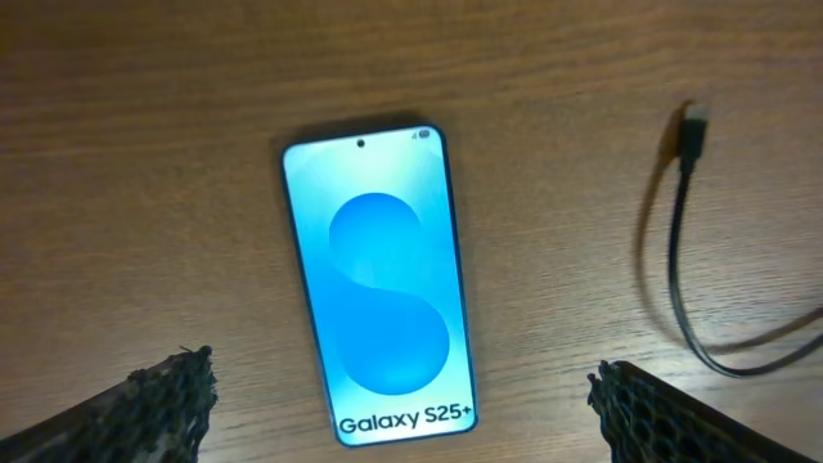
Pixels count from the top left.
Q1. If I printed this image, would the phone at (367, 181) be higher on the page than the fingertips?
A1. yes

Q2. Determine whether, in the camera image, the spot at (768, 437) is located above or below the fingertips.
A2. below

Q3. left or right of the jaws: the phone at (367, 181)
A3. left

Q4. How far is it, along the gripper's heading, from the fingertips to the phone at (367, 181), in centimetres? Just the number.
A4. 11

